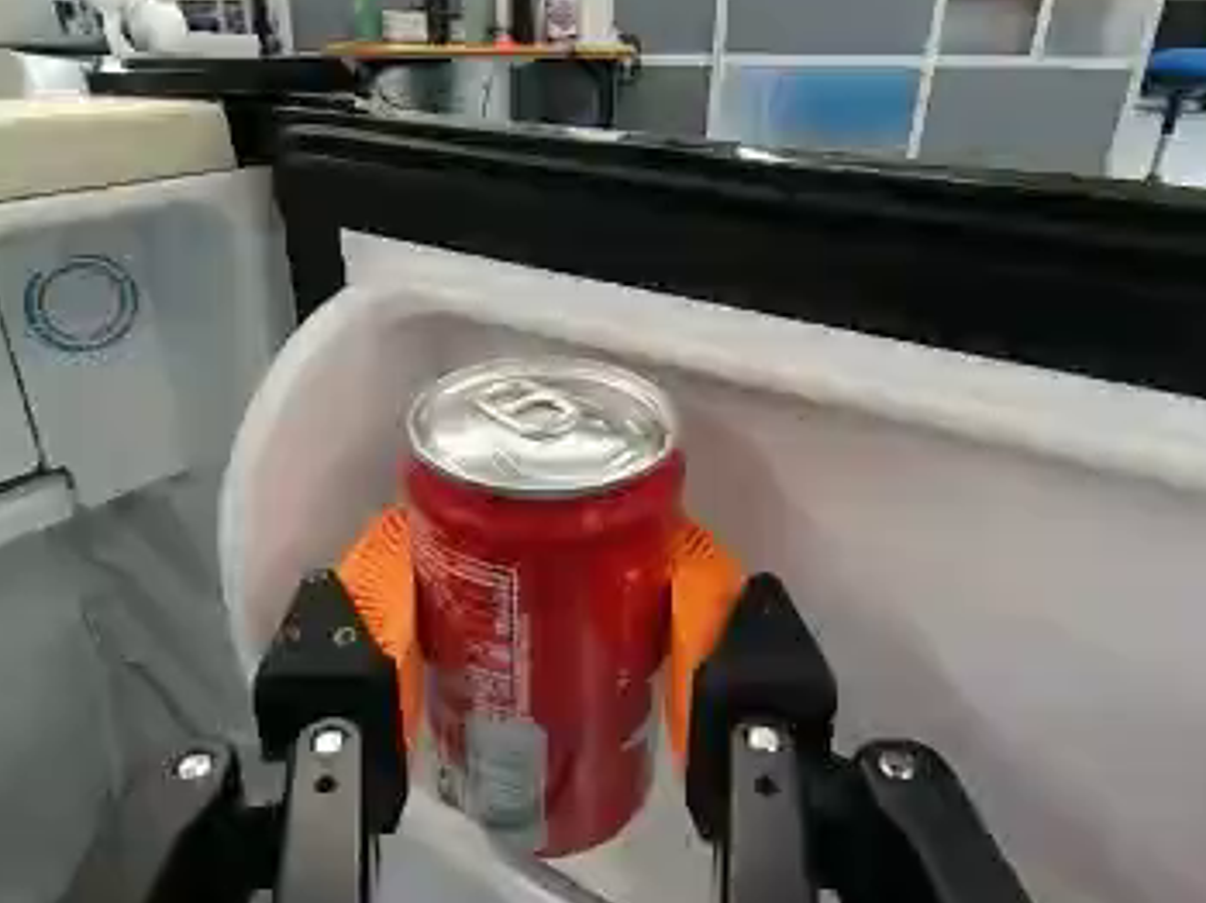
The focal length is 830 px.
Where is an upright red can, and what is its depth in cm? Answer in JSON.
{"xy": [542, 591], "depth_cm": 16.2}
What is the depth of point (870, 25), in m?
3.300
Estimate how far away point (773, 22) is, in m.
3.291
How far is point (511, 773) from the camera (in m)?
0.184
